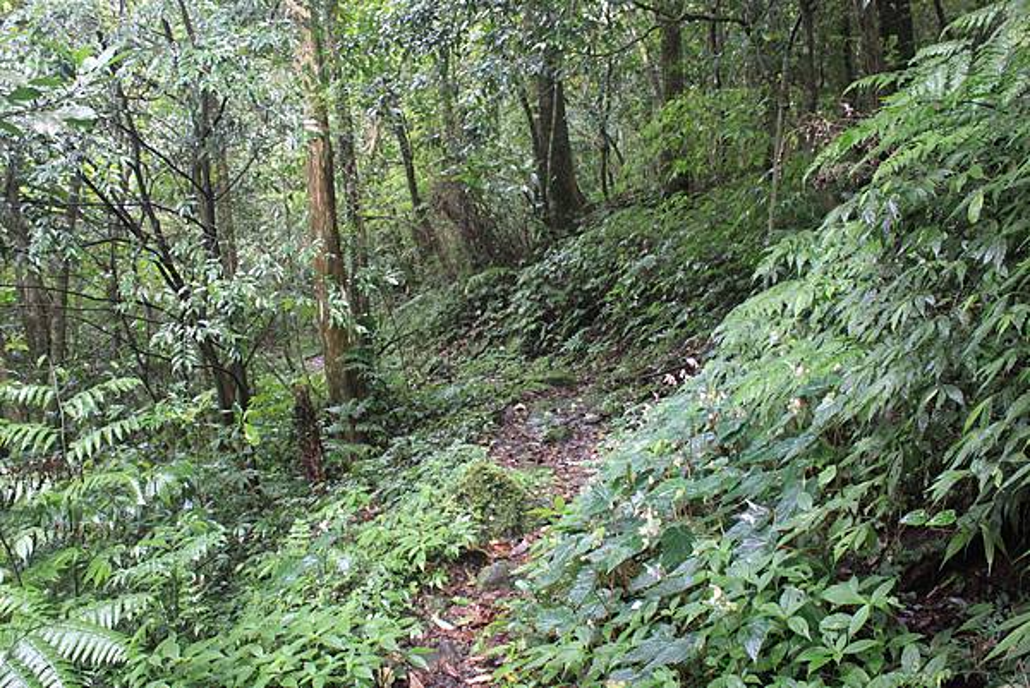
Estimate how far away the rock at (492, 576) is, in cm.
441.8
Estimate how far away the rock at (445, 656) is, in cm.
372.3
